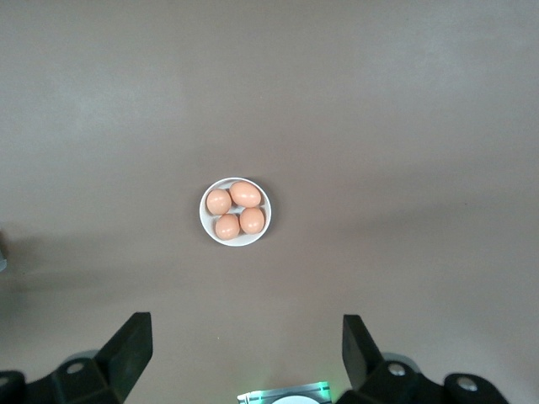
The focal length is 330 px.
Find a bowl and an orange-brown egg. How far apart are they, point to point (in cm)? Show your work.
Bowl: pixel (208, 219), depth ≈ 55.5 cm
Orange-brown egg: pixel (251, 218), depth ≈ 54.2 cm
Difference in the image plane ≈ 7.4 cm
Depth difference = 55.5 - 54.2 = 1.3 cm
Straight-line distance = √(difference in the image plane² + depth difference²) = √(7.4² + 1.3²) = 7.5 cm
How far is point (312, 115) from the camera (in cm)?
55.5
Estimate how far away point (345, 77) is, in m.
0.541
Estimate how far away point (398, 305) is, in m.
0.644
